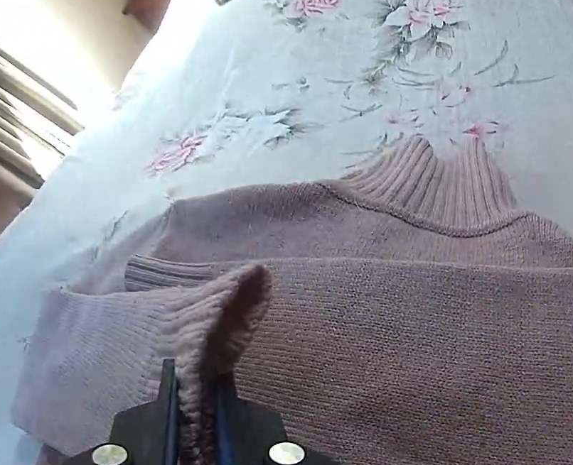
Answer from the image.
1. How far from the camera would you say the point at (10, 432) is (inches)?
13.4 inches.
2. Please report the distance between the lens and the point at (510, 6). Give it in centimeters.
48.6 centimeters.
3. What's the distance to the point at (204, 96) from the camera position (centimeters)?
66.0 centimeters.
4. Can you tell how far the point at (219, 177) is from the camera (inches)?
17.2 inches.
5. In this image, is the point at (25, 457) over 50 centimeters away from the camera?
No.
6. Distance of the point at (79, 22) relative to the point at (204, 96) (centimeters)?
109.0 centimeters.
